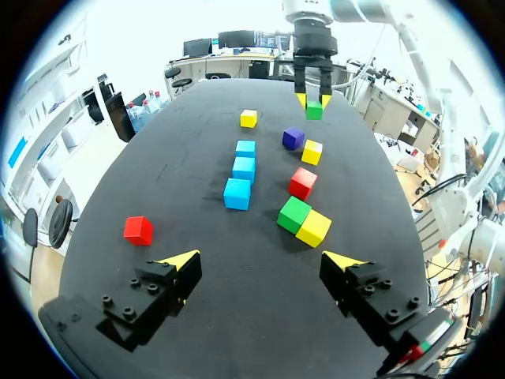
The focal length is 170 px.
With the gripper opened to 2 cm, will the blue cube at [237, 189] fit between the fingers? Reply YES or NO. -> NO.
